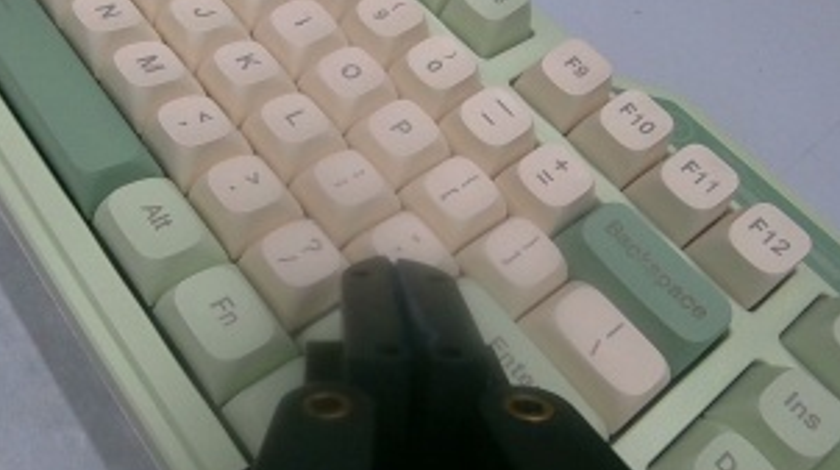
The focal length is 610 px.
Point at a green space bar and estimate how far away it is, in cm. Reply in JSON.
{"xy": [90, 146], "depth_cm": 11.9}
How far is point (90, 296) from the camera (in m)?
0.112
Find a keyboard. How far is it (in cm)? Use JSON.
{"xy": [240, 123], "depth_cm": 13.2}
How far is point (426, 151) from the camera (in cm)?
13.0
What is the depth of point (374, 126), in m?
0.131
